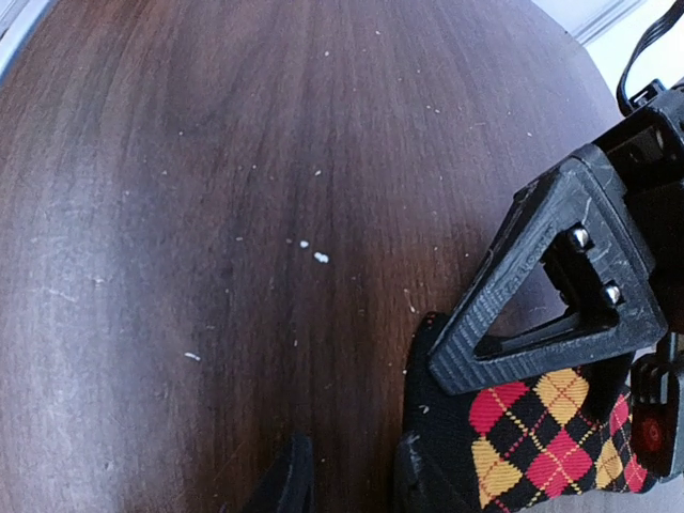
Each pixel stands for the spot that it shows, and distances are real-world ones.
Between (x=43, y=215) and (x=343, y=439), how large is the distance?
0.114m

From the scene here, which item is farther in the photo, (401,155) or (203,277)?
(401,155)

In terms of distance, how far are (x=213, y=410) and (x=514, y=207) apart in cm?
12.3

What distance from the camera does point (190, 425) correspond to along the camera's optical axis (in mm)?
84

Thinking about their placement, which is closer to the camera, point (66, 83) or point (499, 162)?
point (66, 83)

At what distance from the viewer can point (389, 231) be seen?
0.444ft

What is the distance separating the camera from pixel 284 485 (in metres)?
0.065

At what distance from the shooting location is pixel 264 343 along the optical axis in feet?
0.332

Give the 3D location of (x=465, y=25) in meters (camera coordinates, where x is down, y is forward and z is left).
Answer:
(-0.187, 0.245, -0.097)

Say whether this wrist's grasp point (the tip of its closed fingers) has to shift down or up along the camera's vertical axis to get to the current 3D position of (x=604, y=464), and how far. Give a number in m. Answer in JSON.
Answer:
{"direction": "down", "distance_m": 0.071}

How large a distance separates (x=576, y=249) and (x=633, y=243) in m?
0.019

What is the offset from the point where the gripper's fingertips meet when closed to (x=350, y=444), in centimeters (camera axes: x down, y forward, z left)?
(0.4, 1.0, 0.1)

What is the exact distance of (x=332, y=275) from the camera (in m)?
0.119

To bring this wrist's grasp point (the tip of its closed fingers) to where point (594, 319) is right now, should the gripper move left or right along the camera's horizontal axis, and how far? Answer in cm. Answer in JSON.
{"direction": "right", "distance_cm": 8.2}

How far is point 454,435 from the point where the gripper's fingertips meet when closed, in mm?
42

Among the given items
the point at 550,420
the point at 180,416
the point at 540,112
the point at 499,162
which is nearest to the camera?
the point at 180,416

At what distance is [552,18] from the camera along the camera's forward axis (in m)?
0.465

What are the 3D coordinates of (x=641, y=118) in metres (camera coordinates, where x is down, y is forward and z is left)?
(-0.038, 0.072, -0.081)

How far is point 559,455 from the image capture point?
0.134m

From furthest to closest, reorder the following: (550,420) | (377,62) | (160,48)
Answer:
(377,62)
(550,420)
(160,48)

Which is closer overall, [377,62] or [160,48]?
[160,48]

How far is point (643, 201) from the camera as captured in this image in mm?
79

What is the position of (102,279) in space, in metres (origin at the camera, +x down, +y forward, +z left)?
(0.007, 0.085, 0.068)

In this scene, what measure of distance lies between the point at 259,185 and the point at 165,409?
0.075 meters

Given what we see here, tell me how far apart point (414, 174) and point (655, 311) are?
0.357ft

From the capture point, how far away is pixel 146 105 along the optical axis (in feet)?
0.346

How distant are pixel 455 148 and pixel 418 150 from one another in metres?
0.028
